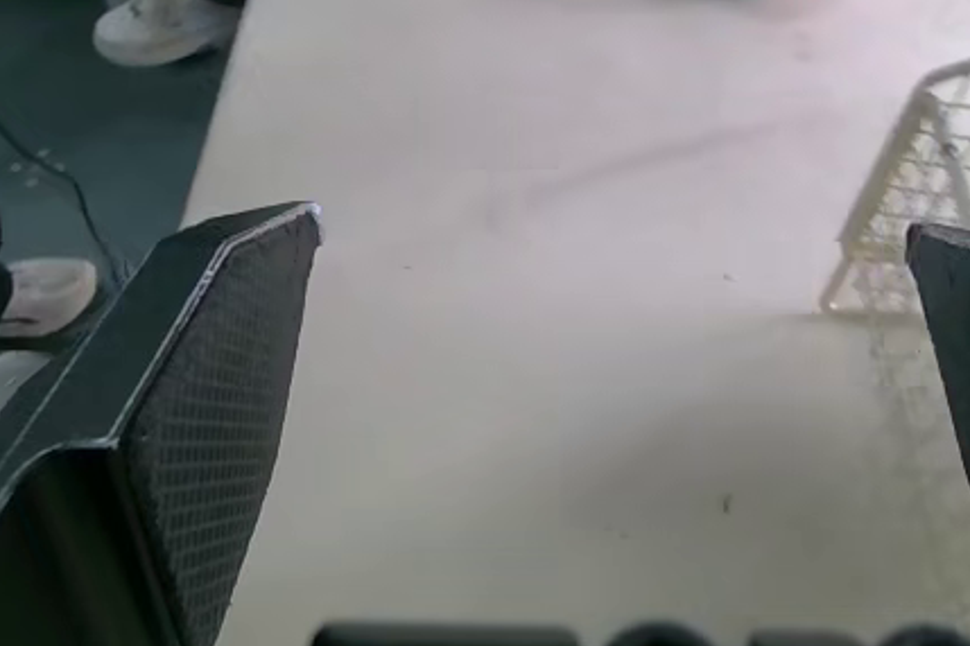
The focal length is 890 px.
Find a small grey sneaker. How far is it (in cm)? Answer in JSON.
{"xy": [53, 290], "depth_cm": 100.3}
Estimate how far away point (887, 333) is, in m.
0.310
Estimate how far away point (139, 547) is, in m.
0.062
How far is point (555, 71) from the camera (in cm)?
39.1
